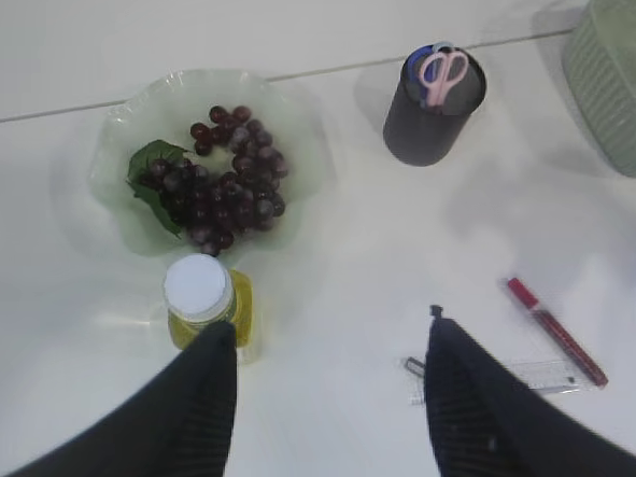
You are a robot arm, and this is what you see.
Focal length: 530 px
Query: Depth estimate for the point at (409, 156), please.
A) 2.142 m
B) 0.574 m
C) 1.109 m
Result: B)
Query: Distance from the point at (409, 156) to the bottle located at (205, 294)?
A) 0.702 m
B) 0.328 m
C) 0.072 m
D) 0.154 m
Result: B)
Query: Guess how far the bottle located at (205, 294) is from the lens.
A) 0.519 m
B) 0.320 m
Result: B)
